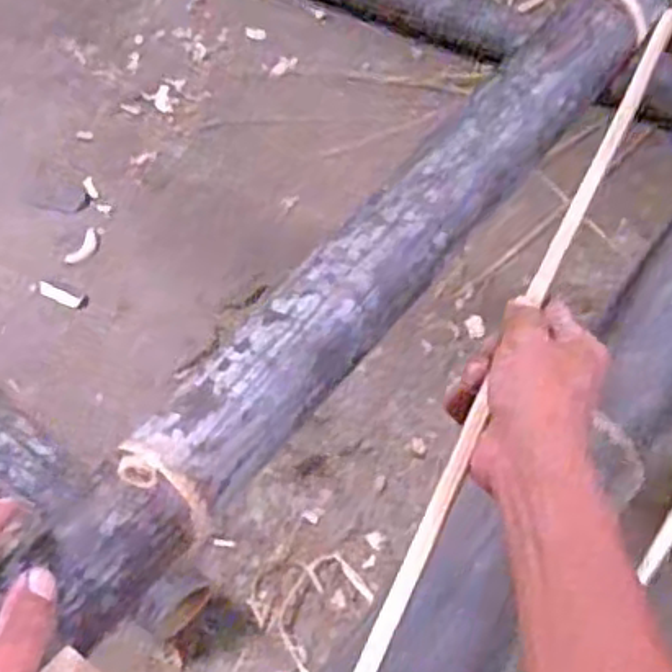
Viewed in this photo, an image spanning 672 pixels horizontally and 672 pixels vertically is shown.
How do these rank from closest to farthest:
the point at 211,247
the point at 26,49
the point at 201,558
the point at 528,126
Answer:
the point at 528,126 < the point at 201,558 < the point at 211,247 < the point at 26,49

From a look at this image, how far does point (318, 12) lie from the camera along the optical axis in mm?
1303

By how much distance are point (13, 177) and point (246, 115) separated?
0.30 metres

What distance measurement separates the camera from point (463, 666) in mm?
478

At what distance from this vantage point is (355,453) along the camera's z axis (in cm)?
92.1

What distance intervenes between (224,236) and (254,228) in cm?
3.6

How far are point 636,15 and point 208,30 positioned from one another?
2.361ft

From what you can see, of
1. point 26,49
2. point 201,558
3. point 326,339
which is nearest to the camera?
point 326,339

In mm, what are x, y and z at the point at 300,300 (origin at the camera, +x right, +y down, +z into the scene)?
(-21, -21, 544)

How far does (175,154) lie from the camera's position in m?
1.15

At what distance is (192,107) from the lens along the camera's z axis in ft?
3.94

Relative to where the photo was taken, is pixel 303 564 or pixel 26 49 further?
pixel 26 49

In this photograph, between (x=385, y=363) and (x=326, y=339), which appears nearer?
(x=326, y=339)

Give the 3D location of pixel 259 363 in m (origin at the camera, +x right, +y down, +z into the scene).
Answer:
(-0.044, 0.016, 0.522)

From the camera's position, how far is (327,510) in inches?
35.00

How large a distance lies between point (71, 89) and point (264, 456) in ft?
2.81

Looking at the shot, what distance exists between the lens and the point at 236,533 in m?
0.86

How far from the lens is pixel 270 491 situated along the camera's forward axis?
88.8 centimetres

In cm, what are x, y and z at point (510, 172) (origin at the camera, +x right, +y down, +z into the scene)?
(11.9, -11.0, 63.5)

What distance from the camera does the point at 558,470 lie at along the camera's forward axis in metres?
0.43

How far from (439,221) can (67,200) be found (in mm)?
659

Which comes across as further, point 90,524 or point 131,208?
point 131,208

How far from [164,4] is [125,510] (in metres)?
1.00
